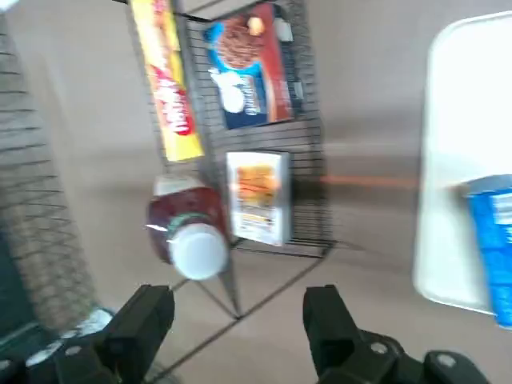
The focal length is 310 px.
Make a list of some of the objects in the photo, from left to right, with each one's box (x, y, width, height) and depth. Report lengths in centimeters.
- black wire rack: [0, 15, 97, 319]; 118.3 cm
- yellow snack package: [130, 0, 73, 162]; 31.8 cm
- brown bottle with white cap: [146, 175, 83, 105]; 24.1 cm
- black wire rack: [148, 0, 187, 258]; 50.1 cm
- blue package: [203, 2, 100, 128]; 44.0 cm
- white food box: [227, 151, 65, 95]; 51.1 cm
- white tray: [414, 12, 98, 300]; 38.2 cm
- blue package: [467, 175, 45, 153]; 34.3 cm

